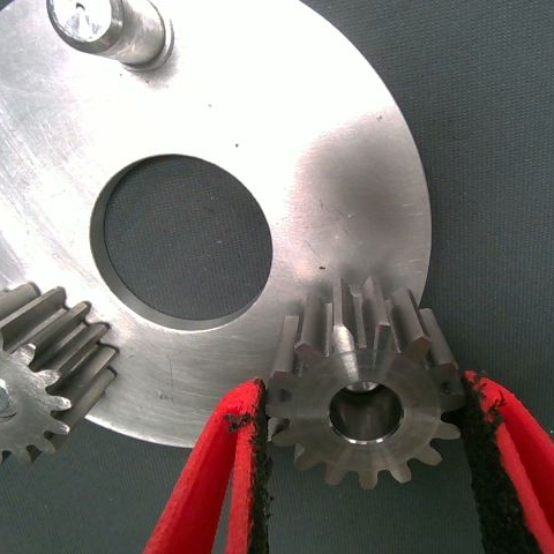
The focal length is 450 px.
If the image is revealed gradually from the bottom up, which of the planetary gear or the carrier disc appears first?

the planetary gear

If you pan a magnifier upward starting at the photo's bottom edge, which of the carrier disc or the planetary gear does it pass over first?

the planetary gear

Which side border of the image, right or left, has less space between it and the planetary gear?

right

